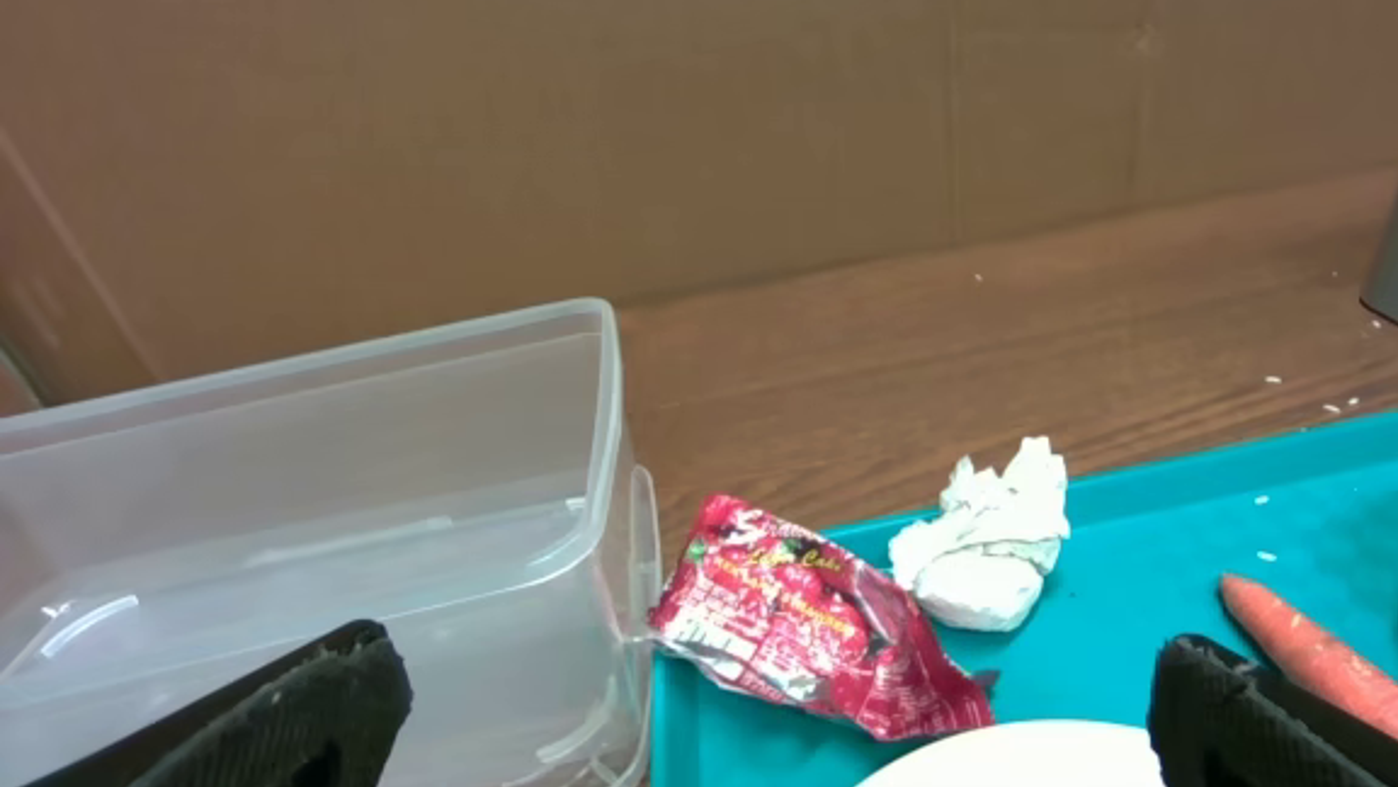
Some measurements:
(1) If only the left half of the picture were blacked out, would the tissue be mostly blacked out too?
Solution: no
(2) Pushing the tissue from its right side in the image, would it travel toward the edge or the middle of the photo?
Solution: the middle
